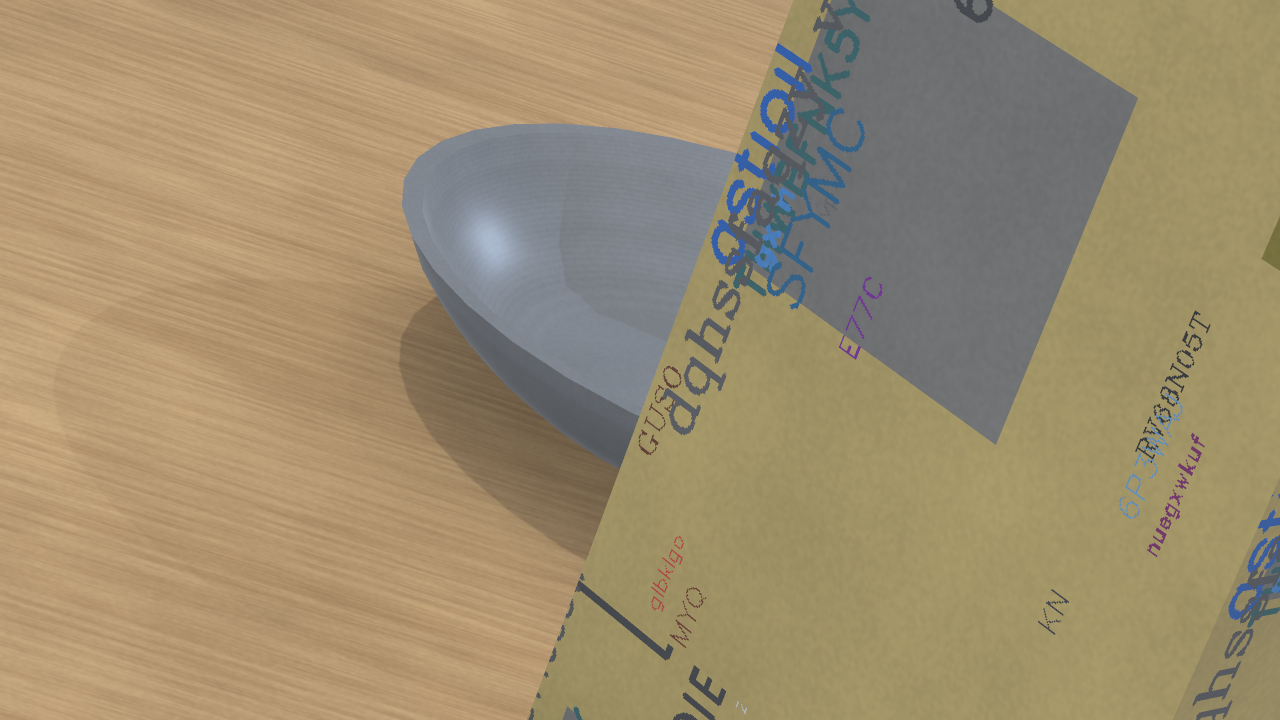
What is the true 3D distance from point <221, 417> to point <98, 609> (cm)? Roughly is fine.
Roughly 6 cm
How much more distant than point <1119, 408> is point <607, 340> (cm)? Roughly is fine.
Roughly 21 cm
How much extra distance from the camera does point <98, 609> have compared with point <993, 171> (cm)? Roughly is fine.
Roughly 9 cm
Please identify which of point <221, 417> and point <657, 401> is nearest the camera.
Point <657, 401>
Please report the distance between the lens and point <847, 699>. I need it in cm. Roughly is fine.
Roughly 41 cm
